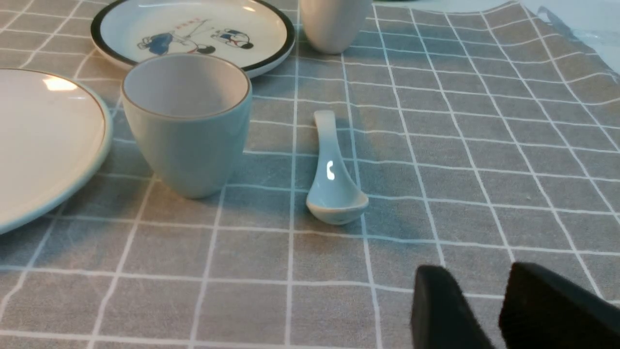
What distance separates the point at 543,247 from the point at 81,22? Use inches. No need to be exact. Say it as you would aloud.
Nineteen inches.
Tell me the distance between the camera and the point at 367,182. Use inches. No need to be exact. Say it as you would aloud.
Thirteen inches.
Can you tell how far the point at 81,22 is from the camera? Use inches. No need to be exact. Say it as you would aloud.
Eighteen inches.
